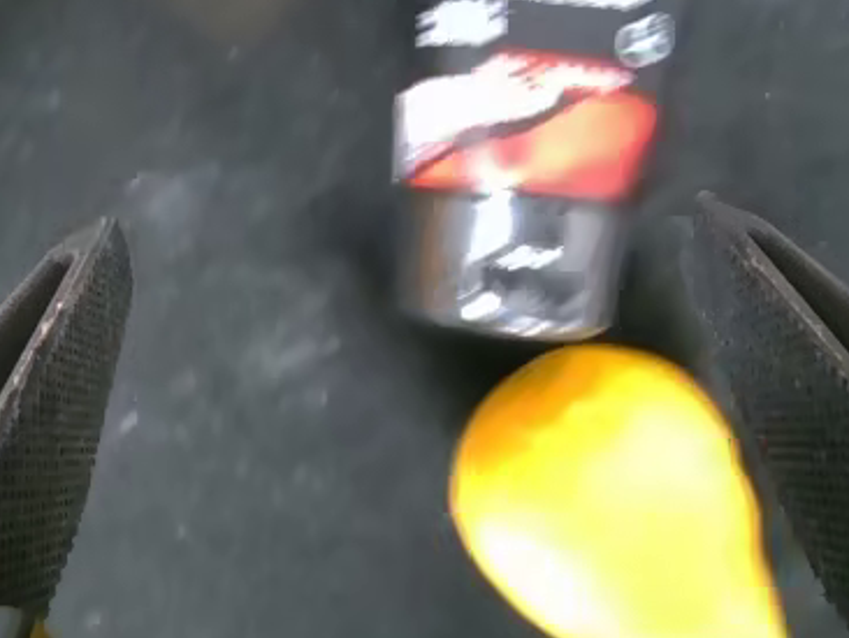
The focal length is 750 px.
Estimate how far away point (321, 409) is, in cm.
21.1
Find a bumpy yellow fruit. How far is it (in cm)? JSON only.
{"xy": [604, 502], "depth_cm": 15.6}
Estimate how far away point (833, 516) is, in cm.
8.4
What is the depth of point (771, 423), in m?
0.096
